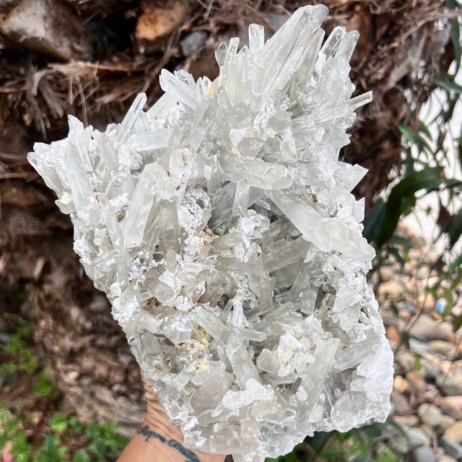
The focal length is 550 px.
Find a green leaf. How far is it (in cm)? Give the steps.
Pixel: (404, 200)
Endpoints: (373, 239), (431, 167)
Apparent size = sqrt((431 - 373)^2 + (239 - 167)^2) = 92 px
True size: about 10.2 cm
Depth = focal length * true size / apparent size = 550 * 10.2 / 92 = 61.0 cm
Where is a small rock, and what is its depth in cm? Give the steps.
Pixel: (429, 329)
Endpoints: (410, 328), (452, 330)
Apparent size = sqrt((452 - 410)^2 + (330 - 328)^2) = 42 px
True size: about 6.2 cm
Depth = focal length * true size / apparent size = 550 * 6.2 / 42 = 81.2 cm
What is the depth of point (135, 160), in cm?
44.2
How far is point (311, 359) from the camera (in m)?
0.412
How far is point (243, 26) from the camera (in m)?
0.526
